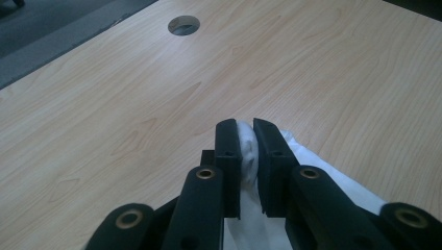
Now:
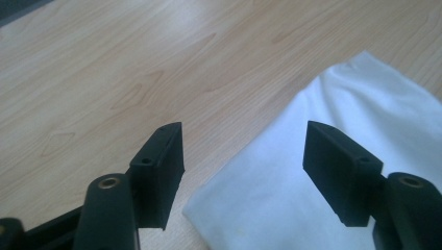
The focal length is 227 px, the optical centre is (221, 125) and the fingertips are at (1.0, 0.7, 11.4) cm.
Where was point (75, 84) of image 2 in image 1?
[79, 134]
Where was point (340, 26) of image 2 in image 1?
[307, 71]
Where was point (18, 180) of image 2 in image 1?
[28, 226]
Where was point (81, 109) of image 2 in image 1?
[85, 157]
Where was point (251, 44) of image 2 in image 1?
[232, 90]
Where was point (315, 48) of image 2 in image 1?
[286, 92]
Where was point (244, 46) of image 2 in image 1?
[226, 92]
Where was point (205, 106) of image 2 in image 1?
[194, 149]
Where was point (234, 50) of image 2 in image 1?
[217, 96]
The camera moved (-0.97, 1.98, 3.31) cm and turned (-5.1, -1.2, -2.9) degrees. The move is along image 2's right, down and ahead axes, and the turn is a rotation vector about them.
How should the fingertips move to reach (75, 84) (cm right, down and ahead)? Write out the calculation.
In image 1: (79, 134)
Lens distortion: small
Without the rotation = (79, 134) rotated by (5.1, 1.2, 2.9) degrees = (86, 107)
Disparity in y = 107 - 84 = 23 px
Pixels from centre = 107 - 125 = -18 px
Depth = (focal length * move down - pixels from centre * move ahead) / disparity = (227 * 1.98 - (-18) * 3.31) / 23 = (449.46 - (-59.58)) / 23 = 509.04 / 23 = 22.1 cm
Right of the camera = (x - centre x) * depth / focal length = (75 - 221) * 22.1 / 227 = -14.2 cm
Down from the camera = (y - centre y) * depth / focal length = (84 - 125) * 22.1 / 227 = -4.0 cm
From the fingertips = (right, down, depth) - fingertips = (-14.2, -4.0, 22.1) - (1.0, 0.7, 11.4) = (-15.2, -4.7, 10.7) cm
Would the fingertips close on that exact spot? no
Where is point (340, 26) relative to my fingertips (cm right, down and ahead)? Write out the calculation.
In image 1: (307, 71)
Lens distortion: small
Without the rotation = (307, 71) rotated by (5.1, 1.2, 2.9) degrees = (318, 53)
Disparity in y = 53 - 26 = 27 px
Pixels from centre = 53 - 125 = -72 px
Depth = (focal length * move down - pixels from centre * move ahead) / disparity = (227 * 1.98 - (-72) * 3.31) / 27 = (449.46 - (-238.32)) / 27 = 687.78 / 27 = 25.5 cm
Right of the camera: about 13.6 cm
Down from the camera: about -11.2 cm
From the fingertips = (right, down, depth) - fingertips = (13.6, -11.2, 25.5) - (1.0, 0.7, 11.4) = (12.6, -11.9, 14.1) cm
Would the fingertips close on that exact spot? no
